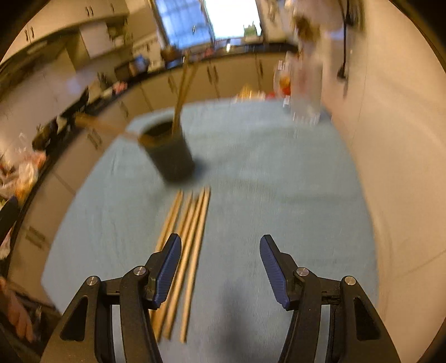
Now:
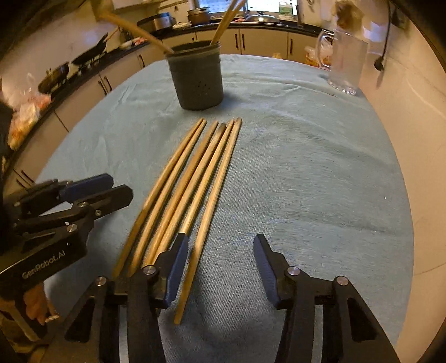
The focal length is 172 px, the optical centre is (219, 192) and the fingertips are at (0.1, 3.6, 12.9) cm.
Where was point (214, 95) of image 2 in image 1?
[186, 166]
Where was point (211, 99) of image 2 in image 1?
[184, 170]
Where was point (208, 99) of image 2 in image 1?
[182, 171]
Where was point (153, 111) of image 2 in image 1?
[141, 183]
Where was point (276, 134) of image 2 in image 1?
[239, 198]
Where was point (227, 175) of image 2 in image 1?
[202, 243]
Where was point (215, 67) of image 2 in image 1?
[182, 146]
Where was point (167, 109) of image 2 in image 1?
[152, 180]
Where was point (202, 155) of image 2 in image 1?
[183, 227]
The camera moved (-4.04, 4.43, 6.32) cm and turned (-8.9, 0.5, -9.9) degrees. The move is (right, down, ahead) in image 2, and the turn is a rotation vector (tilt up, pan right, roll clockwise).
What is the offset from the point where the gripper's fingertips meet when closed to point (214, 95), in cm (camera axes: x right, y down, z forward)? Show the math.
Same point in image 1: (186, 166)
Lens distortion: too large to triangulate
Depth ≈ 22.7 cm
Right of the camera ≈ -0.8 cm
Down from the camera ≈ -14.5 cm
Offset = (right, down, depth) − fingertips = (-0.8, -14.5, 22.7) − (0.1, 3.6, 12.9) = (-0.9, -18.1, 9.8) cm
Between the fingers? no
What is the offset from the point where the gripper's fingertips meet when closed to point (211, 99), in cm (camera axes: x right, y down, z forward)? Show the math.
Same point in image 1: (184, 170)
Lens distortion: too large to triangulate
Depth ≈ 22.8 cm
Right of the camera ≈ -1.3 cm
Down from the camera ≈ -13.9 cm
Offset = (right, down, depth) − fingertips = (-1.3, -13.9, 22.8) − (0.1, 3.6, 12.9) = (-1.4, -17.5, 9.9) cm
Between the fingers? no
